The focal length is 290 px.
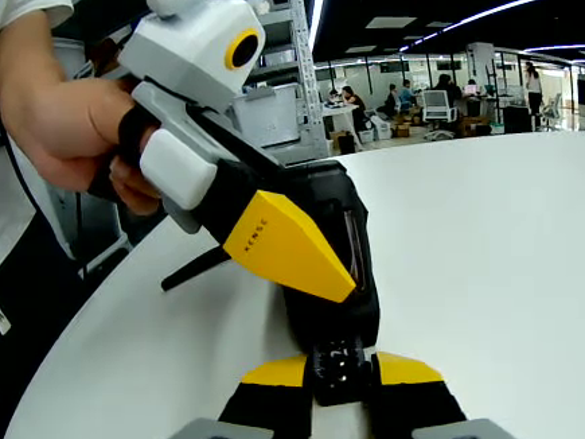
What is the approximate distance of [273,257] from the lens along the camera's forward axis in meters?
0.10

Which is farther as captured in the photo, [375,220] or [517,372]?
[375,220]

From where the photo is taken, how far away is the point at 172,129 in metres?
0.10

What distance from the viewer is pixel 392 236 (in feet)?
0.74

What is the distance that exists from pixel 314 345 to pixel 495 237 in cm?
16.6

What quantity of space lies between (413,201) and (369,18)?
523.5 cm

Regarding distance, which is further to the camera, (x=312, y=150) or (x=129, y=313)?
(x=312, y=150)

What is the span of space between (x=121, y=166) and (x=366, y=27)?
5.82 metres

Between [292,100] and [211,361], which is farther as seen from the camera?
[292,100]

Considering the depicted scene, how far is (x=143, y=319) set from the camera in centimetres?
19.6

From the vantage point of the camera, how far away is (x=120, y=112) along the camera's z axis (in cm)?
11.6

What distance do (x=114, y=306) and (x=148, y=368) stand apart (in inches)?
4.33

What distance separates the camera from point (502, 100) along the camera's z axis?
3678 mm

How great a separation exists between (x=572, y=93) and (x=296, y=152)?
586.6cm

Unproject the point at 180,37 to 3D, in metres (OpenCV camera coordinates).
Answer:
(-0.059, -0.087, 0.111)

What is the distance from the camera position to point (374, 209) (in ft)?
0.95

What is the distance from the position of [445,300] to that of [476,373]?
0.05 metres

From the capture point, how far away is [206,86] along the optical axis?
5.58 inches

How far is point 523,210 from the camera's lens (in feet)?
0.67

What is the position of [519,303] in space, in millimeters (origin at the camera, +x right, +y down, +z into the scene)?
(124, 48, 116)

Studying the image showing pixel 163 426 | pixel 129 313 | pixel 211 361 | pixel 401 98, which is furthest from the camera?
pixel 401 98

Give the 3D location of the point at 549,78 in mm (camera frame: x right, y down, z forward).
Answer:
(4829, -2857, 3316)

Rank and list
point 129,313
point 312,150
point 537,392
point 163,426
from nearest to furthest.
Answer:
1. point 537,392
2. point 163,426
3. point 129,313
4. point 312,150
